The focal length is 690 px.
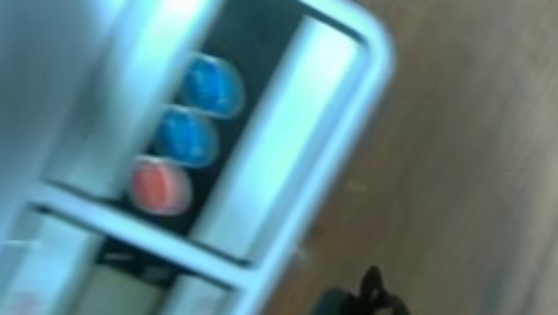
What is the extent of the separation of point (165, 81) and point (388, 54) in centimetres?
6.0

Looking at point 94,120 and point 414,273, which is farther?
point 414,273

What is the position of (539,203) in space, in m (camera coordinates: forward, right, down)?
(0.194, 0.075, 0.013)

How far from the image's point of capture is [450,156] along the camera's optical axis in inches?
7.58

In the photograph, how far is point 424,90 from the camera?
0.189m

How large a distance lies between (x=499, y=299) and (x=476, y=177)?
37 millimetres

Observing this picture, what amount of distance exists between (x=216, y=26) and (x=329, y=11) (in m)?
0.028

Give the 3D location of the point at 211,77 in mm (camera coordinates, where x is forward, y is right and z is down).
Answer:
(173, -16, -20)

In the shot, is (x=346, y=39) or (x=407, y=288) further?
(x=407, y=288)

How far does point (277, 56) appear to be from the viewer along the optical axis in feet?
0.566

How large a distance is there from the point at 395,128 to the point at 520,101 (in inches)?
1.43

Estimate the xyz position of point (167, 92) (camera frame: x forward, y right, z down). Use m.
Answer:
(0.174, -0.027, -0.016)

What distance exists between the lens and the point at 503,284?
0.200m

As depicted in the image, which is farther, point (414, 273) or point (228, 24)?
point (414, 273)

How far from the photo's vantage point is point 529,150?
0.191 metres

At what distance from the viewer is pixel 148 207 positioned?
182 mm

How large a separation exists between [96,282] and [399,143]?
0.087m

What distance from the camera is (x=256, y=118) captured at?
17.7 cm

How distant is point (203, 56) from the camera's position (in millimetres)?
172

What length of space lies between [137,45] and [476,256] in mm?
110

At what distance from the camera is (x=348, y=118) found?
17.8 centimetres
